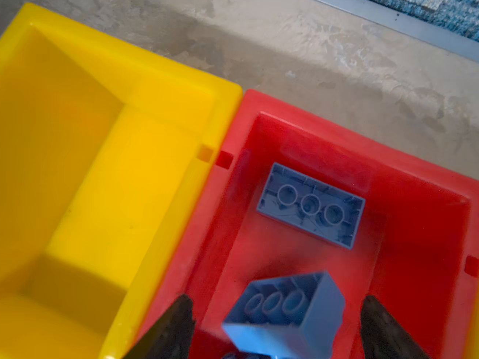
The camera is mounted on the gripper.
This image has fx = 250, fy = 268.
Prompt: What's the camera's distance to the blue lego near (301, 201)?
A) 155 millimetres
B) 16 millimetres
C) 72 millimetres
D) 34 millimetres
Response: A

Prompt: How far ahead of your fingertips is the red container near (413, 259), counting only the way the gripper faces?
A) 57 millimetres
B) 35 millimetres
C) 14 millimetres
D) 22 millimetres
Response: B

Prompt: Determine the vertical component, in the gripper camera image, of the blue lego near (301, 201)'s offset from the gripper's pointing line. Report lengths in mm. Roughly is fine.
Response: Up 4 millimetres.

Prompt: The blue lego near (301, 201), left of the hand or right of it?
A) right
B) left
Response: A

